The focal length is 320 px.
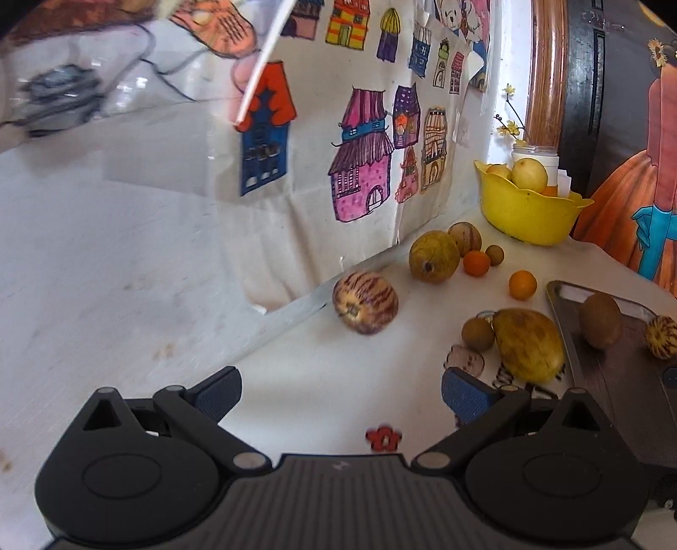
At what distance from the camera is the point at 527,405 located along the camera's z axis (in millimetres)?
81

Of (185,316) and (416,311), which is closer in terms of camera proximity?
(185,316)

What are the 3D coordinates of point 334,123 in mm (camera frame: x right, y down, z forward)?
(-4, -123, 202)

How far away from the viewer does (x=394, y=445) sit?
17.5 centimetres

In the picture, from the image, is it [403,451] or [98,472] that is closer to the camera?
[98,472]

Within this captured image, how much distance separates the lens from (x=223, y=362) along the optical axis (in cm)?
21.6

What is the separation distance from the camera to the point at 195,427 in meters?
0.069

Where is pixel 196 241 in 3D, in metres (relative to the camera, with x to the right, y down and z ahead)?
(-0.083, -0.030, 0.166)

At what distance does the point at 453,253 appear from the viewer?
0.311m

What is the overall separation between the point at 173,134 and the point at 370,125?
0.164m

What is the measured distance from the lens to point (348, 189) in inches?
9.70

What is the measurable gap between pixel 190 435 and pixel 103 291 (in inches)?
4.44

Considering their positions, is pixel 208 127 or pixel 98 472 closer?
pixel 98 472

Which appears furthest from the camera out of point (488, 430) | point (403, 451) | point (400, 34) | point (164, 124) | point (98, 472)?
point (400, 34)

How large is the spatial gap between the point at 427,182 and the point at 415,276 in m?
0.115

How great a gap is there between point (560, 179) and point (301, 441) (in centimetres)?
57.5

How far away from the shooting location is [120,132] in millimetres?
105

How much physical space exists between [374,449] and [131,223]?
0.186 meters

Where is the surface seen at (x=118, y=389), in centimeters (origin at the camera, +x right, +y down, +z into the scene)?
(-13.7, 5.9, 15.1)

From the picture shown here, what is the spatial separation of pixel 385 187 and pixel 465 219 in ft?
0.958

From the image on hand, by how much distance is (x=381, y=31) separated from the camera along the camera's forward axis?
0.601 feet

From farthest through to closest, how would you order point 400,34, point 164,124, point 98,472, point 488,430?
point 400,34 > point 164,124 > point 488,430 > point 98,472

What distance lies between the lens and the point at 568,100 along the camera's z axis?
1.720 ft
